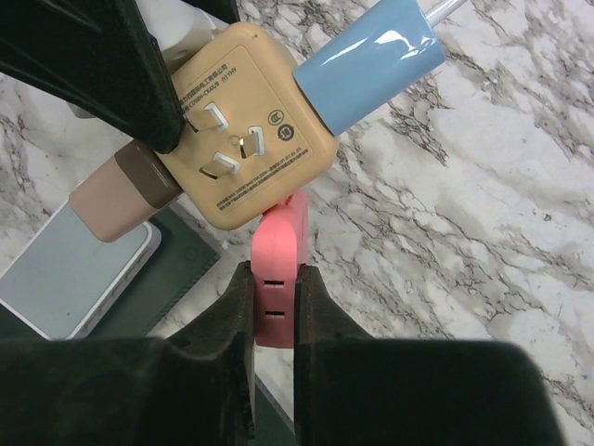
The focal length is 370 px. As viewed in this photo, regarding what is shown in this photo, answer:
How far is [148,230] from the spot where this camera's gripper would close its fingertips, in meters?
0.155

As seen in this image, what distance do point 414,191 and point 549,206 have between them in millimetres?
127

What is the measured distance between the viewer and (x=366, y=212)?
32.1 cm

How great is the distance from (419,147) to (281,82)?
0.820ft

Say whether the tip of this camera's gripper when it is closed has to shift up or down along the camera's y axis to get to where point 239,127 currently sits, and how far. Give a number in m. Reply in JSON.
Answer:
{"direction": "up", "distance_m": 0.052}

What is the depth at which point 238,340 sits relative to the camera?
7.7cm

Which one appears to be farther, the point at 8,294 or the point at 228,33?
the point at 8,294

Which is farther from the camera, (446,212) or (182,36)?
(446,212)

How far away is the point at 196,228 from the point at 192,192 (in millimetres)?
188

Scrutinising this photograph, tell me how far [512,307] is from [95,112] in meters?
0.335

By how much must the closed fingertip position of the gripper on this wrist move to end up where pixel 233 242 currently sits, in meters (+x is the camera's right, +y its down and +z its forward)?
(-0.051, -0.005, 0.162)

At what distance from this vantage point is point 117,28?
96 mm

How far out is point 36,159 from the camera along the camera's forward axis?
0.317 metres

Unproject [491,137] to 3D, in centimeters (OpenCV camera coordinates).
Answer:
(18.0, -8.3, 33.9)

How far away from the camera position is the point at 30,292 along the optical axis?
0.827 feet

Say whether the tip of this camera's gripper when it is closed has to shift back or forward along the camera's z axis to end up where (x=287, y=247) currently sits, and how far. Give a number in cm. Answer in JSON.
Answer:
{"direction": "back", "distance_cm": 2.3}

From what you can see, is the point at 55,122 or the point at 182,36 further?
the point at 55,122

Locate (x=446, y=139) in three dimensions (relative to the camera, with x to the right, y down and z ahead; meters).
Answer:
(0.137, -0.080, 0.337)

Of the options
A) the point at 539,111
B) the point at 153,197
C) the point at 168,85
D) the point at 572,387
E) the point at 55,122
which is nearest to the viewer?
the point at 168,85

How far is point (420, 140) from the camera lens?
1.100ft

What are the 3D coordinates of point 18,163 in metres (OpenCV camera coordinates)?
(-0.248, -0.055, 0.316)

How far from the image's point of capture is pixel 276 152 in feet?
0.400

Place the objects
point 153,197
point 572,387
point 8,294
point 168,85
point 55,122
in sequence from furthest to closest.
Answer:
1. point 55,122
2. point 572,387
3. point 8,294
4. point 153,197
5. point 168,85

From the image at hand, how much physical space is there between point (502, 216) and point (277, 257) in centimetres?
27.7

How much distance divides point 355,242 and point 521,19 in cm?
28.7

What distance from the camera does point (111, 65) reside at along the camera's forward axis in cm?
10.1

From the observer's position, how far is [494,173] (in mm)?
333
